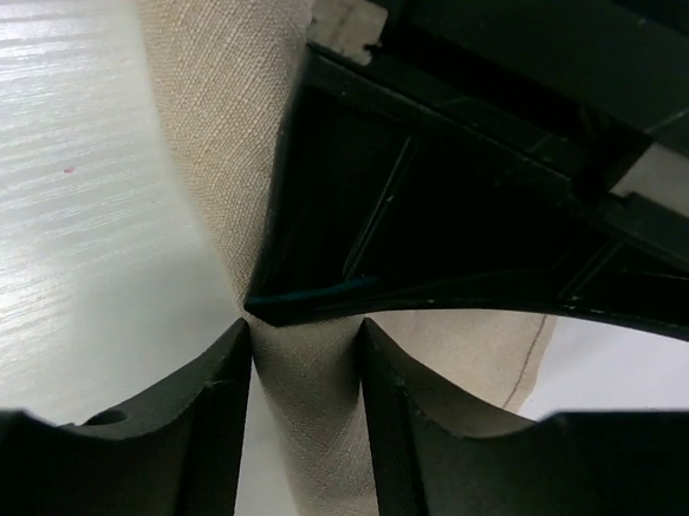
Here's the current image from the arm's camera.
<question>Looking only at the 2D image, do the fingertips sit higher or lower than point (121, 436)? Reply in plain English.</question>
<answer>In the 2D image, the fingertips appear higher than point (121, 436).</answer>
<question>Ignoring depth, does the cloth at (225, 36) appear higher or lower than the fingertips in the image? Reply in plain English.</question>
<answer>In the image, the cloth at (225, 36) appears higher than the fingertips.</answer>
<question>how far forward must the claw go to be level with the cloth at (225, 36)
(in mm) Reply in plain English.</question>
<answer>30 mm.</answer>
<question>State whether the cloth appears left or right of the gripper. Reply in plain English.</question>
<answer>Pretty sure it's left.</answer>
